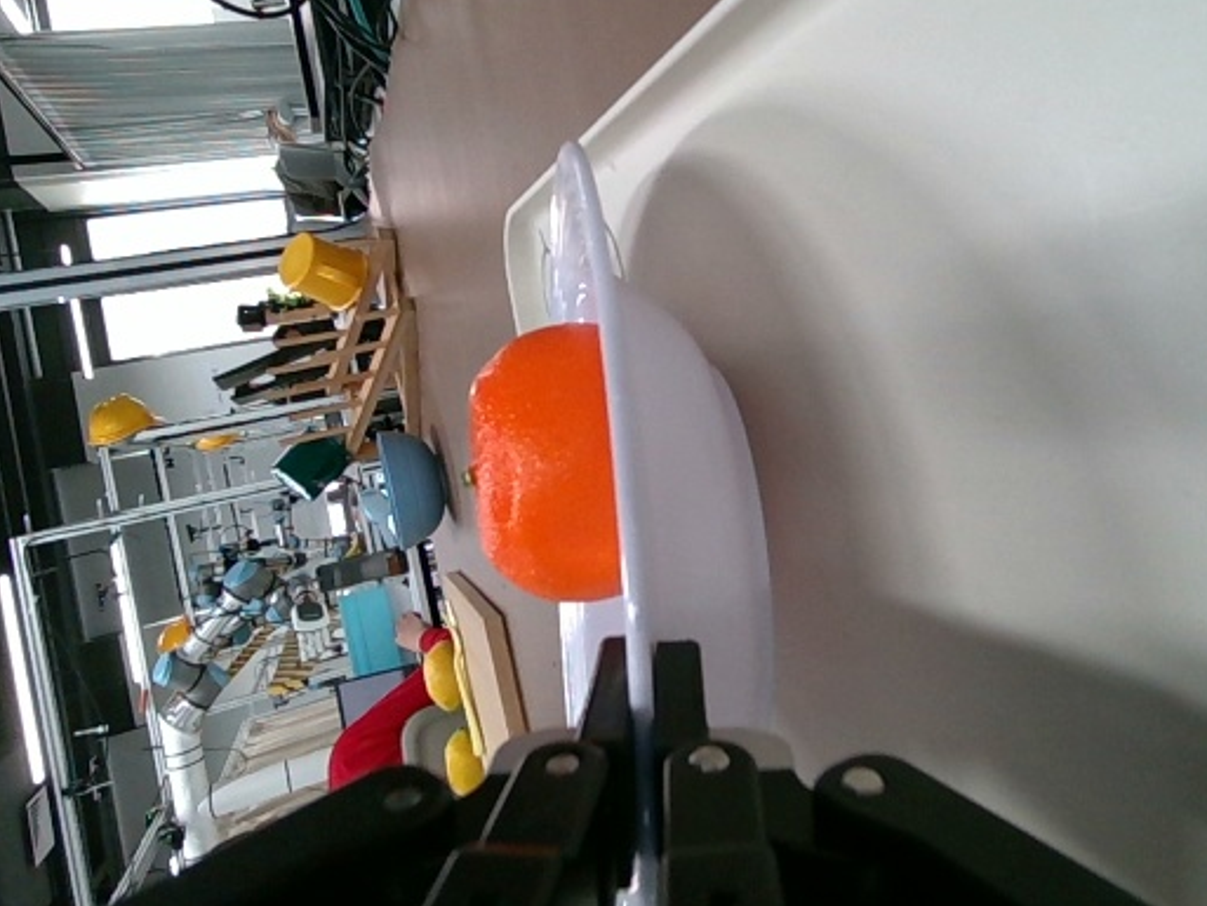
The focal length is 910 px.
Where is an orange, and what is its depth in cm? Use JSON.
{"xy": [539, 438], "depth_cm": 20.3}
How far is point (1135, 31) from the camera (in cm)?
11.3
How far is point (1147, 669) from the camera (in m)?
0.129
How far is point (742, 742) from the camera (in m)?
0.132
